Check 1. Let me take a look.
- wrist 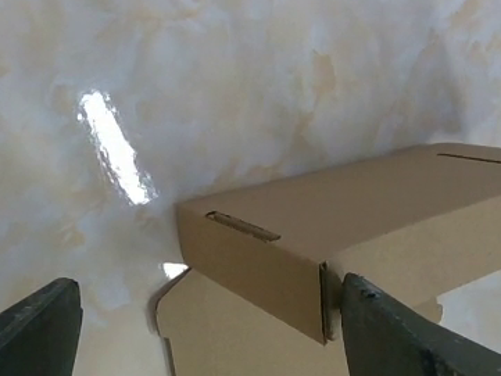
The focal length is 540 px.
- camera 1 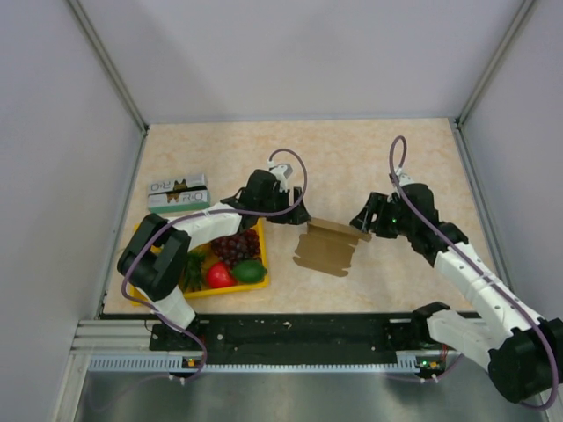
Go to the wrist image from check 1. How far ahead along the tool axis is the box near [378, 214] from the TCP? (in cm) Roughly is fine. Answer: ~4 centimeters
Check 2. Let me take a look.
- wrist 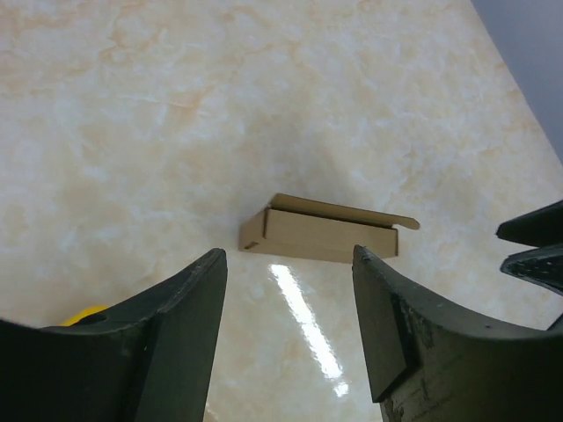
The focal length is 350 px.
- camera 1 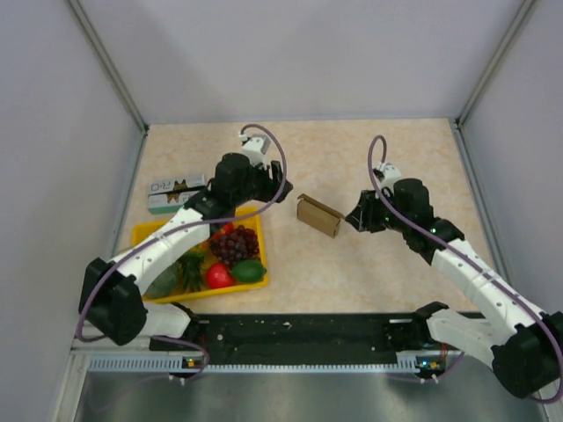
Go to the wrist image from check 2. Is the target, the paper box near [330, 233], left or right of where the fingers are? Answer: right
